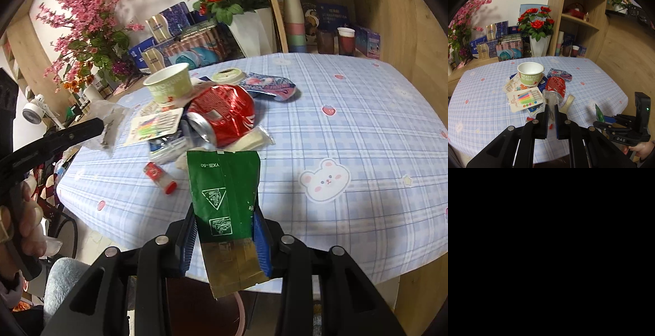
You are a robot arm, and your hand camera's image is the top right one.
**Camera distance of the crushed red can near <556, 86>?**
30.3 centimetres

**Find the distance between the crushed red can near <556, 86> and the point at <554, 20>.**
52.2 centimetres

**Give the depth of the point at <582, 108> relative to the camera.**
29.8 centimetres

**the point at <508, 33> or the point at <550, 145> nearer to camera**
the point at <550, 145>

